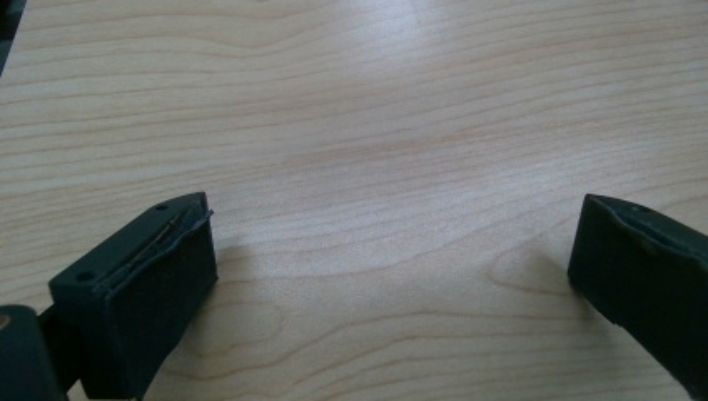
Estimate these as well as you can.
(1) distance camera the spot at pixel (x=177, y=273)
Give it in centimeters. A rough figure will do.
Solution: Its depth is about 7 cm.
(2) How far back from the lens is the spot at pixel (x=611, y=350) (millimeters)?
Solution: Around 91 mm.
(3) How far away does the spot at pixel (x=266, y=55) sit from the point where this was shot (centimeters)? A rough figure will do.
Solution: Around 13 cm.
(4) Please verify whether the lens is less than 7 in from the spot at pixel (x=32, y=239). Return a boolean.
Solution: True
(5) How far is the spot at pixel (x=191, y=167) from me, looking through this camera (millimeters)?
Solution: Looks like 113 mm.
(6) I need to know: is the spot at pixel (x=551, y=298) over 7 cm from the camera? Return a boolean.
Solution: True
